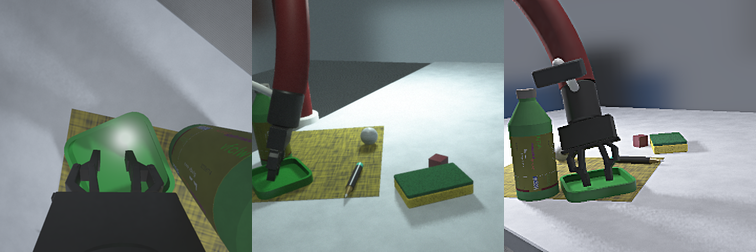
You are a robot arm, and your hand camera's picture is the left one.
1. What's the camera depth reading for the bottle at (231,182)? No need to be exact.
7 centimeters.
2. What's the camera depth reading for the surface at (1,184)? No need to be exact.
20 centimeters.
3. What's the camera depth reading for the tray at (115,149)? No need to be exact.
18 centimeters.
